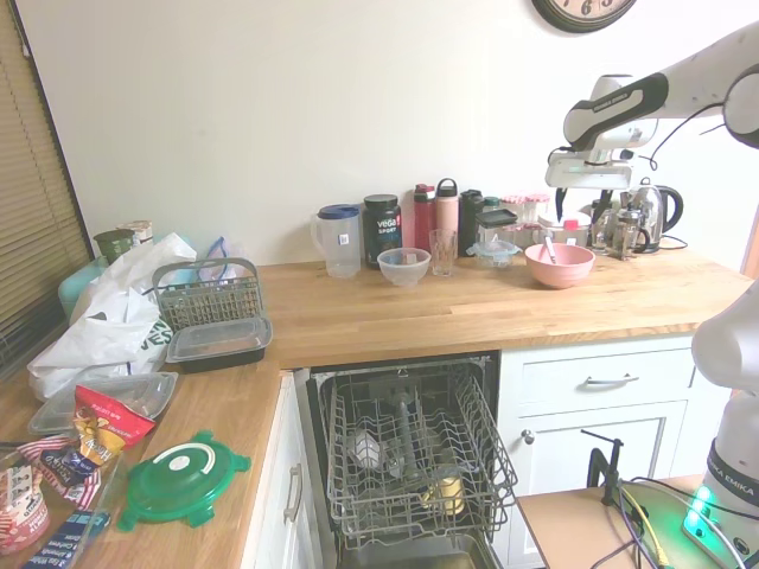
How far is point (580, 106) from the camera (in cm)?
91.0
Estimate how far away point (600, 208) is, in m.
1.141
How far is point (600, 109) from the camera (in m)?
0.858
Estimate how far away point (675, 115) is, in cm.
76.2
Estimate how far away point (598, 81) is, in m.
0.983
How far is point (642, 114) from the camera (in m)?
0.784
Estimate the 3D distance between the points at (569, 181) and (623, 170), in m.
0.118
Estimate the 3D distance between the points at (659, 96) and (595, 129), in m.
0.140
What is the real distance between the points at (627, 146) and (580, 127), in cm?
11.7
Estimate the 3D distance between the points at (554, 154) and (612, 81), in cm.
18.5
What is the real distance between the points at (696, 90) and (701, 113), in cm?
4.3
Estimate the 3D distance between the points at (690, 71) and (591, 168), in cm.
37.5
